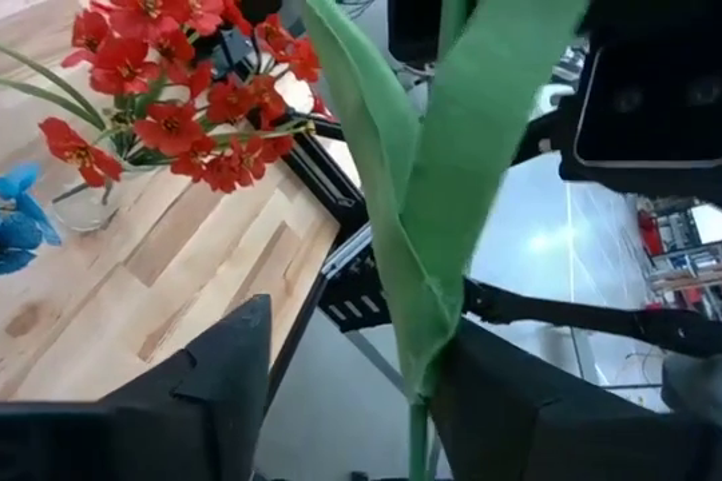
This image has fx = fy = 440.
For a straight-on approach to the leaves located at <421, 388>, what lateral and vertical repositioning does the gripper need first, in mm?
Right: 14 millimetres / down: 6 millimetres
